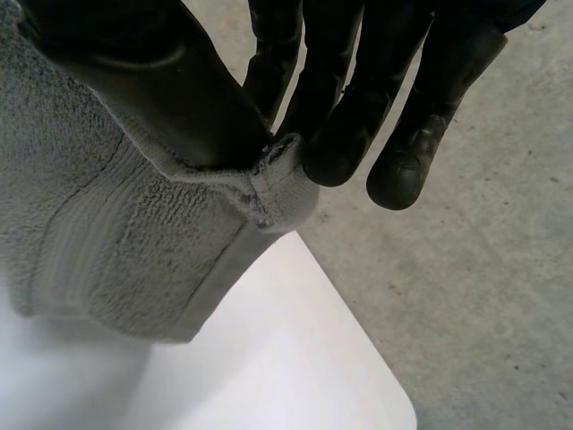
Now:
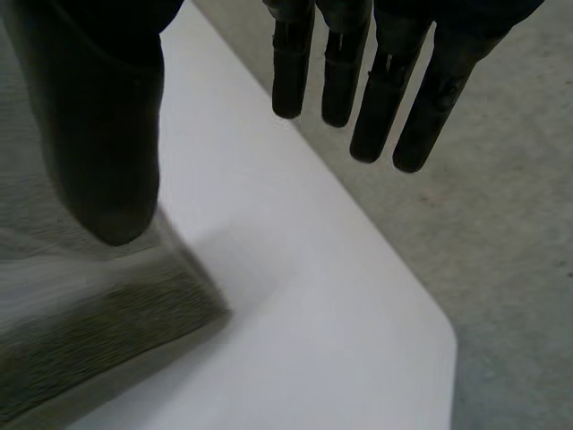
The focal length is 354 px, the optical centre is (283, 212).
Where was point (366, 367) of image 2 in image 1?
out of view
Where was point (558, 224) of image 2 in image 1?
[503, 320]
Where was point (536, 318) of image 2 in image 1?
[489, 407]
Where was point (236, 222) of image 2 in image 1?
[224, 300]
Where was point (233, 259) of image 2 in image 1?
[218, 332]
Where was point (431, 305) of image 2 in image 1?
[395, 386]
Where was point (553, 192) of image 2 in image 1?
[498, 291]
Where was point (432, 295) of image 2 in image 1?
[398, 376]
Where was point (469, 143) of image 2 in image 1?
[429, 243]
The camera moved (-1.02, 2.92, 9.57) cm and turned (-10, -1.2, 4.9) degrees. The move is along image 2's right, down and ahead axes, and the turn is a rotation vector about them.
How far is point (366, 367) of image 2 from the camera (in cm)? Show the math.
In image 1: out of view, so can't triangulate
Estimated depth ~ 41.6 cm
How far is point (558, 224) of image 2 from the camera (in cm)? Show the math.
In image 1: (503, 320)
Lens distortion: small
Corrected for the turn = (503, 320) rotated by (10, 1.2, -4.9) degrees = (512, 237)
Disparity in x = 512 - 558 = -46 px
Pixels from centre = 512 - 283 = 229 px
Depth = (focal length * move right - pixels from centre * move ahead) / disparity = (354 * (-1.02) - 229 * 9.57) / (-46) = (-361.08 - 2191.53) / (-46) = -2552.61 / (-46) = 55.5 cm
